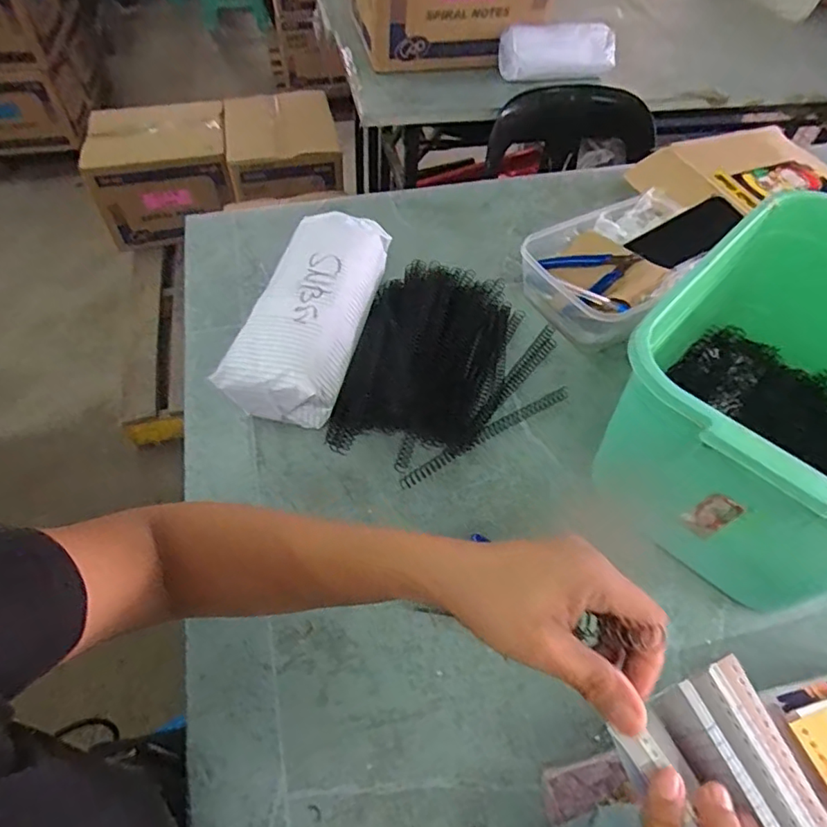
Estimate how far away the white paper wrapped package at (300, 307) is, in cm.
60.1
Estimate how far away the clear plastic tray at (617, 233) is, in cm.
67.7
